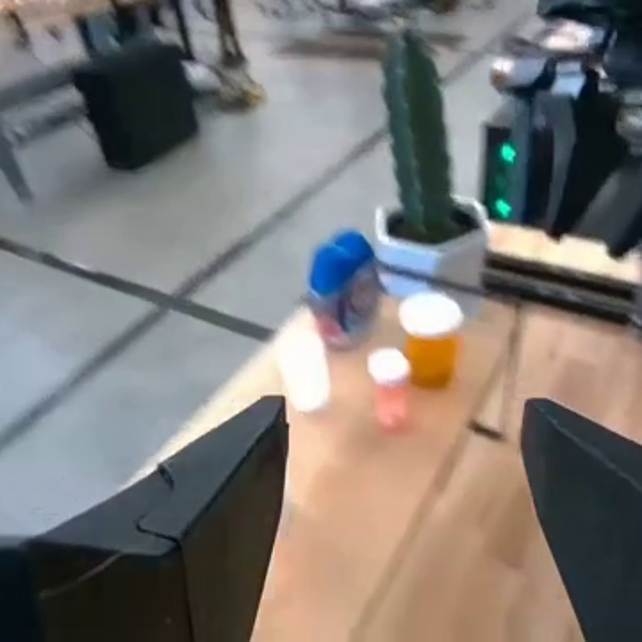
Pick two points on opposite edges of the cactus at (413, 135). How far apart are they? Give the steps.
True size ≈ 5.8 cm
Edges: (392, 139), (445, 131)
Size in pixels = √((445 - 392)² + (139 - 131)²) = 54 px
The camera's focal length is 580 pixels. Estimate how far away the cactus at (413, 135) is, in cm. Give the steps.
Depth = focal length × true size / size in pixels = 580 × 5.8 / 54 = 62.3 cm
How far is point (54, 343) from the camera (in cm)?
209.4
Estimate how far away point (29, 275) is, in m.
2.454
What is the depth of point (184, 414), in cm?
178.6
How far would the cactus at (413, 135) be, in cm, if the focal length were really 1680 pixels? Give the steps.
Depth = focal length × true size / size in pixels = 1680 × 5.8 / 54 = 180.4 cm
